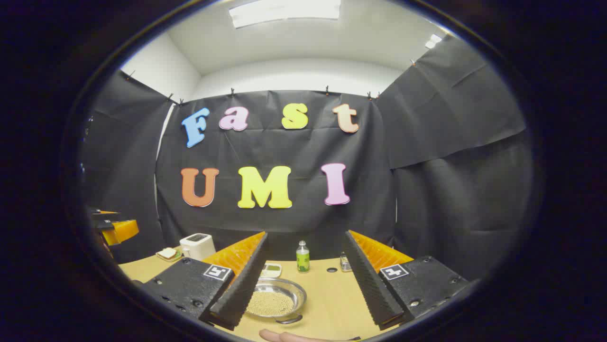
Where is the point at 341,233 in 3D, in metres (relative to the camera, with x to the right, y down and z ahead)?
(0.243, 0.444, 0.932)

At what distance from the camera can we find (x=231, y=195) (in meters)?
0.913

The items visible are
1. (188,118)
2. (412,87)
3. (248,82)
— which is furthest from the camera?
(248,82)

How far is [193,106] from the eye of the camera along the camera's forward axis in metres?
0.954

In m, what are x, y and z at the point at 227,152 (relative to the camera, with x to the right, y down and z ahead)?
(-0.541, -0.182, 0.957)

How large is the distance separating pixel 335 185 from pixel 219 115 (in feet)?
3.512

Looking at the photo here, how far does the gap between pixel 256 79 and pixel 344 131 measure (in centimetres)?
102.3

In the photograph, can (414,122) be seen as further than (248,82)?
No

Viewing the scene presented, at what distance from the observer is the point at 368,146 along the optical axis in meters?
1.063

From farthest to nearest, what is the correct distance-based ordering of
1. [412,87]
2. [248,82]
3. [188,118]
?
1. [248,82]
2. [188,118]
3. [412,87]

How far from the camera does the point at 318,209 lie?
95.2cm

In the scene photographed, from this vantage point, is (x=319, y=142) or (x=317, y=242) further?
(x=319, y=142)

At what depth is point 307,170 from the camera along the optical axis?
1006mm

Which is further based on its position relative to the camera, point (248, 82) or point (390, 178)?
point (248, 82)

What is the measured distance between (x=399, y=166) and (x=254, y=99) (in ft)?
4.121

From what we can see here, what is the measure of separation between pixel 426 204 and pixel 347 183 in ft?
1.790

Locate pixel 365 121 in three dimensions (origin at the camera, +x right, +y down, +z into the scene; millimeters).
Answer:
(483, -487, 1081)

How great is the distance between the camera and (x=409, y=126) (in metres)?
0.792

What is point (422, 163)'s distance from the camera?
2.296 feet

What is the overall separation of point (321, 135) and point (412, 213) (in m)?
0.872

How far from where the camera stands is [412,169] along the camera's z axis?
2.609 feet

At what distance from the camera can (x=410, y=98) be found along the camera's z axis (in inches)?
28.28

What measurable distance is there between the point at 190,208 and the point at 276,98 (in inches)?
45.97
